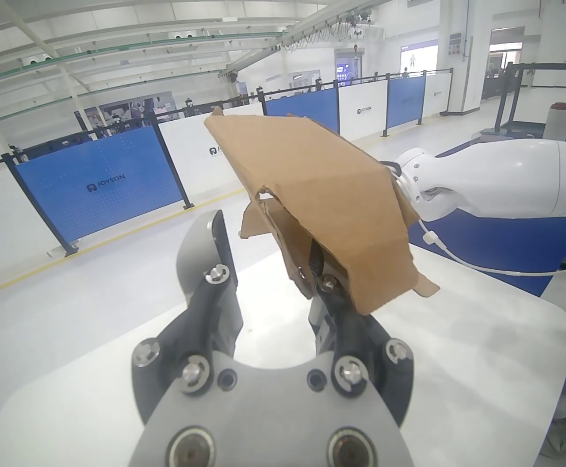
I need to know if the spot at pixel <94, 74> is closer than 3 meters to the camera. True or false?
Answer: False
Tell me how much more distant the spot at pixel <75, 222> is than the spot at pixel <161, 310>. (Unit: m)
Answer: About 0.91 meters further away.
Answer this for the image: the spot at pixel <206, 78> closer to the camera than the spot at pixel <66, 53>? True or false?
Answer: False
How far away from the viewer does the spot at pixel <82, 53> sit? (Unit: m)
Answer: It's 3.48 meters away.
How far from the camera would you say the spot at pixel <258, 362> is? (Unit: m)
Answer: Roughly 0.38 meters.
Estimate, in the real 3D scene, the distance from the spot at pixel <206, 78> to the spot at pixel <94, 74>. (Unit: m)
Answer: They're about 2.34 meters apart.
